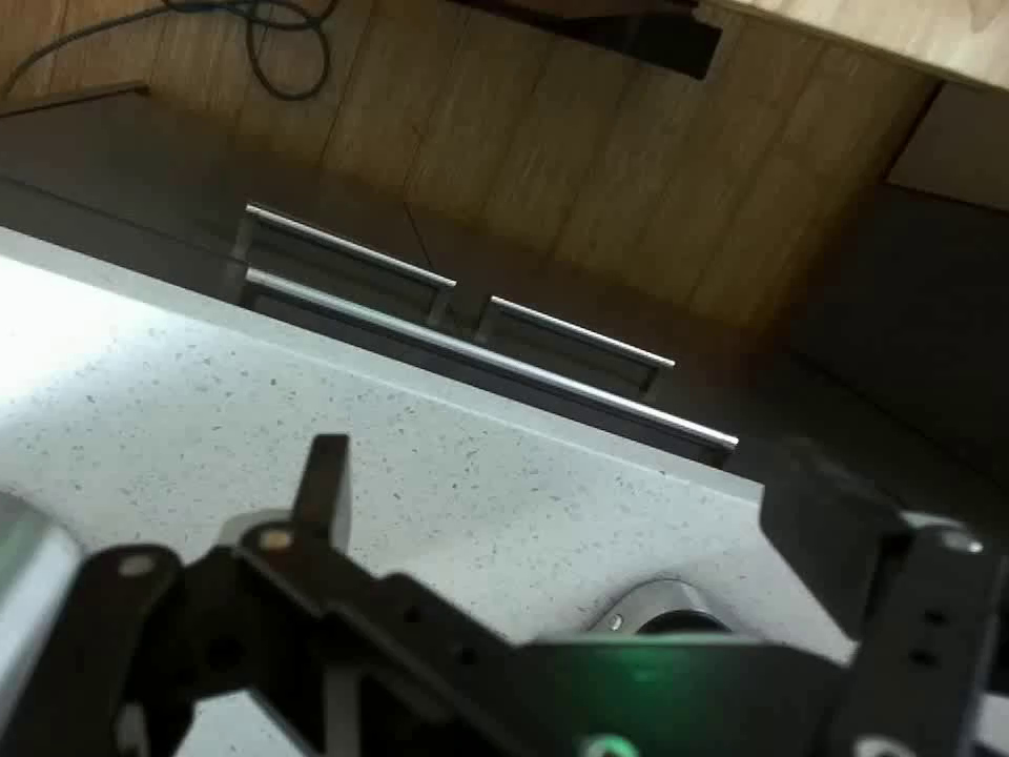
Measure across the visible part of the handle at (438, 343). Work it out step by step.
Real size ≈ 32.6 cm
Edges: (245, 275), (734, 449)
Apparent size = √((734 - 245)² + (449 - 275)²) = 519 px
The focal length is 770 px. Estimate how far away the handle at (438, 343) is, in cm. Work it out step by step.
Depth = focal length · real size / apparent size = 770 · 32.6 / 519 = 48.4 cm
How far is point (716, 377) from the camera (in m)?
0.796
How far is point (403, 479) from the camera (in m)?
0.407
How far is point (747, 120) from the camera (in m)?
1.238
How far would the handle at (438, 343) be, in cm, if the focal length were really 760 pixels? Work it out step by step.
Depth = focal length · real size / apparent size = 760 · 32.6 / 519 = 47.7 cm
